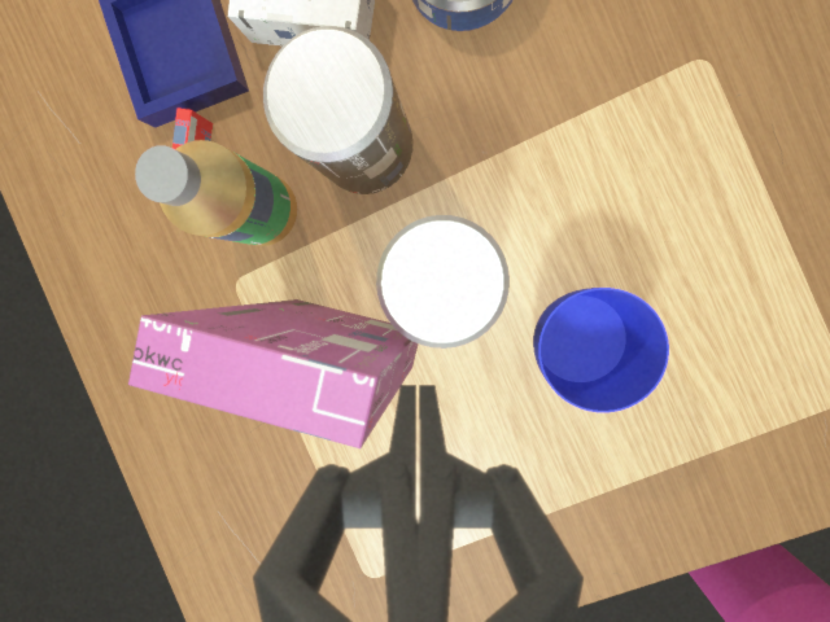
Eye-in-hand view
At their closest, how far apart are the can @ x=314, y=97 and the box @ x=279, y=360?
9.1 cm
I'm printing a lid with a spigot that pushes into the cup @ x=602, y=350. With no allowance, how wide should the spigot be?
7.6 cm
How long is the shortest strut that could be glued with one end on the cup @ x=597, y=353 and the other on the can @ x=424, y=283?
3.1 cm
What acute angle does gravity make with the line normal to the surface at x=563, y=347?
0 deg
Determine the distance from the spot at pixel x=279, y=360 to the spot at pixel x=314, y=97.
15.5 cm
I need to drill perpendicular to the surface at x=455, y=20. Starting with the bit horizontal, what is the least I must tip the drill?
0 deg
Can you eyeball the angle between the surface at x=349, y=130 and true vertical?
90 deg
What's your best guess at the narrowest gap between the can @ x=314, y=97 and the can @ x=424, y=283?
4.9 cm
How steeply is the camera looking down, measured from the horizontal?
83 deg
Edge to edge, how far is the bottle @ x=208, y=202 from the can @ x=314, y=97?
3.1 cm
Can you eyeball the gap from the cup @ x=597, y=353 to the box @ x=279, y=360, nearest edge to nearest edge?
8.0 cm
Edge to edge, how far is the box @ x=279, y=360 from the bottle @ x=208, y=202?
4.8 cm
